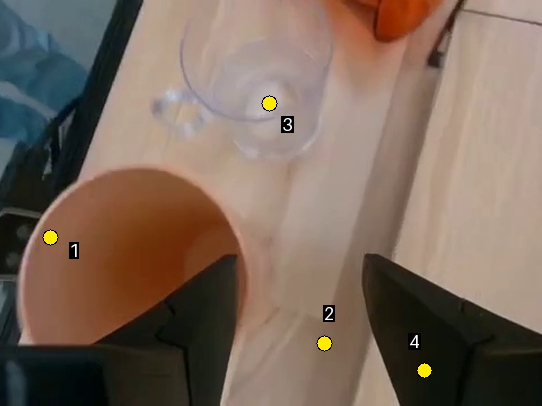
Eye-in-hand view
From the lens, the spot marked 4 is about 2.9 in away.
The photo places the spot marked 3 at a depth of 9.8 in.
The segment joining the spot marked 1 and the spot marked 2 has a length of 6.5 in.
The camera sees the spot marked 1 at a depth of 4.7 in.
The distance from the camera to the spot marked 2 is 8.8 in.
